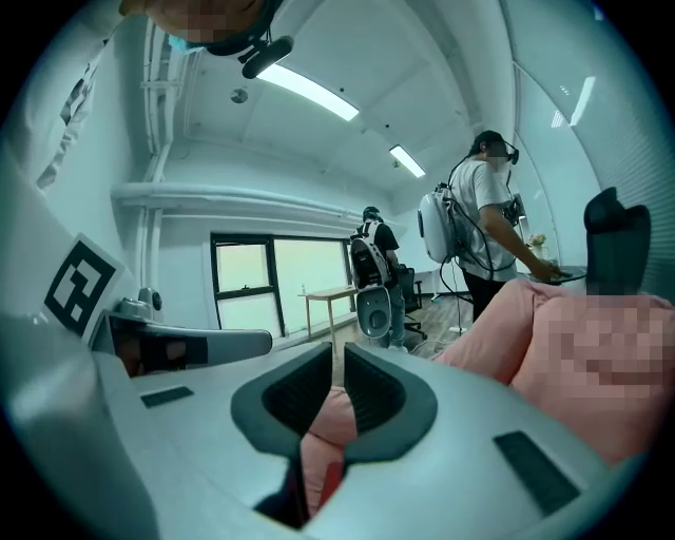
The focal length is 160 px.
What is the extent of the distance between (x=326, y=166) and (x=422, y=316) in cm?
338.1

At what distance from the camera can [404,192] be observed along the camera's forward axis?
4.060m

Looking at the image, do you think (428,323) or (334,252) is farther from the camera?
(334,252)

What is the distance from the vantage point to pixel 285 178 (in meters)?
2.323

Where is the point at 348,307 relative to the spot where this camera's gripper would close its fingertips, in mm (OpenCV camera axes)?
(233, 834, 3376)

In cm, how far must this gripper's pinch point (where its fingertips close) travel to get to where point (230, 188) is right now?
196.9

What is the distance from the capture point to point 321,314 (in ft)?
9.789

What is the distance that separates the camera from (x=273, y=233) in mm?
2479

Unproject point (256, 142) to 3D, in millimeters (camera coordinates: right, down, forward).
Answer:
(-1313, -2012, 2003)

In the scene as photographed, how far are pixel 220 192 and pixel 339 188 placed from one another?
2.333 metres

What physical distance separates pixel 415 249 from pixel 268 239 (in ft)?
11.456

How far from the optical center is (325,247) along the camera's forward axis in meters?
3.273

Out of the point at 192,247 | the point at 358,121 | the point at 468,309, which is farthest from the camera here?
the point at 468,309

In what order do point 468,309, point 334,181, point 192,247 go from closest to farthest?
point 192,247 → point 468,309 → point 334,181

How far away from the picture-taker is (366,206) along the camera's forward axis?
3650 millimetres

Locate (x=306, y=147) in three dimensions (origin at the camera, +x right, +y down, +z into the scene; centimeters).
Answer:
(-56.2, -212.1, 237.5)

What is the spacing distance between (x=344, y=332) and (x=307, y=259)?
1462mm

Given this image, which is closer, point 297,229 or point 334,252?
point 297,229

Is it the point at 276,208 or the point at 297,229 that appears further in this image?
the point at 297,229

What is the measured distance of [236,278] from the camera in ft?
6.901

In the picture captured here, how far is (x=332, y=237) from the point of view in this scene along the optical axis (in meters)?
3.391

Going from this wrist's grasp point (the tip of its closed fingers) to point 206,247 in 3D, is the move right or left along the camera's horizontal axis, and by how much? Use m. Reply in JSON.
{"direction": "left", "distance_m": 1.637}

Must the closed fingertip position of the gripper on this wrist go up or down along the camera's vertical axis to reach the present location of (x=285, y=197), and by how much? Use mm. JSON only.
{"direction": "up", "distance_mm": 938}

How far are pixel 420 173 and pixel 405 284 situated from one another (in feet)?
7.675

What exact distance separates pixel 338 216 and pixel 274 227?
1.089 meters

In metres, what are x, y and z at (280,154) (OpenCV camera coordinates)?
(-0.986, -1.915, 2.267)

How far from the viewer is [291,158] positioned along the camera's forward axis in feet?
7.915
